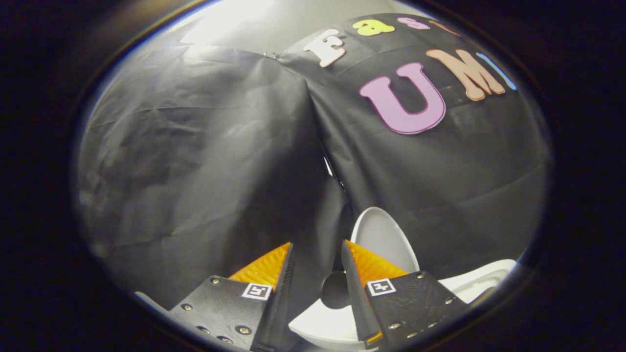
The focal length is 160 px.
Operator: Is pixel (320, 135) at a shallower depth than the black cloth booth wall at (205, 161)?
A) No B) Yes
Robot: A
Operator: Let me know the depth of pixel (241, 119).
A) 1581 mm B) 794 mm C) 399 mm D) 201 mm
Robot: C
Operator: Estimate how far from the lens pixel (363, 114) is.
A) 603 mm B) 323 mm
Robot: A
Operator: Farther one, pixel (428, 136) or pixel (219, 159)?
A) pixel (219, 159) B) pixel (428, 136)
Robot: B
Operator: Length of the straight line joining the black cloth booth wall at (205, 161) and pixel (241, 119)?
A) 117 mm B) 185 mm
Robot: B
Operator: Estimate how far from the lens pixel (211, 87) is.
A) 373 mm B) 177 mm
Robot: A
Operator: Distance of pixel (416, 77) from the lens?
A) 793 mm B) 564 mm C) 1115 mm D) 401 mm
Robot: D
